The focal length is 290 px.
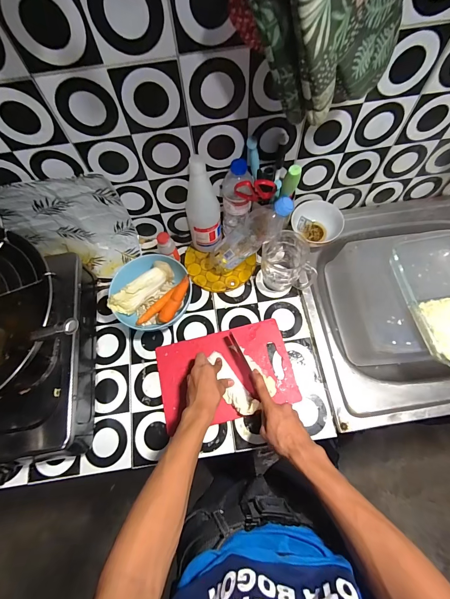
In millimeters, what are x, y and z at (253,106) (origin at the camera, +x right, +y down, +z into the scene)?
(46, -312, 463)

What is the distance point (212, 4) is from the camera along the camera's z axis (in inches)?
13.33

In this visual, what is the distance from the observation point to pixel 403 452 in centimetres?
114.8

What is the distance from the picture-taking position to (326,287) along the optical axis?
0.752m

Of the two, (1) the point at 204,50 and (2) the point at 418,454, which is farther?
(2) the point at 418,454

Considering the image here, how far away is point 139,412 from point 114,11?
0.620 meters

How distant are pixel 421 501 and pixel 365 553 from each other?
109.9 centimetres

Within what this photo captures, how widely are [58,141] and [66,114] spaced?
0.173ft

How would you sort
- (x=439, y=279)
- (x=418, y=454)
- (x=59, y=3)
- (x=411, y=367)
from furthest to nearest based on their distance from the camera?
(x=418, y=454) > (x=411, y=367) > (x=439, y=279) > (x=59, y=3)

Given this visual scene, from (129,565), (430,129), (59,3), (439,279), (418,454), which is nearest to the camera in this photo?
(129,565)

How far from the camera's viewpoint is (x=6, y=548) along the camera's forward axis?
1032mm

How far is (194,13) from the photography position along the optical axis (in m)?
0.345

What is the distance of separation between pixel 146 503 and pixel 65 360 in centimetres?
28.3

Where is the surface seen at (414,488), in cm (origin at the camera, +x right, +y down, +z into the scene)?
(73.9, 73.9, 111.7)

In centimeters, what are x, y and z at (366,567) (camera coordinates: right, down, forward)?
(16.0, 30.2, 32.2)

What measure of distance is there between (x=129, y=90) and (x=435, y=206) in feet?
2.340

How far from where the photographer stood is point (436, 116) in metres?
0.517

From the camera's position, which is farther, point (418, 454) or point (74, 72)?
point (418, 454)

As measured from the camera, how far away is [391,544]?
0.318 metres

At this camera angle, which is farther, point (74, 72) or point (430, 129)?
point (430, 129)

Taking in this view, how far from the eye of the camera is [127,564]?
0.291 meters

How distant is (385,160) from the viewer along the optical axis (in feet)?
1.956

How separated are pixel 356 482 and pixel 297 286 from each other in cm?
94.7
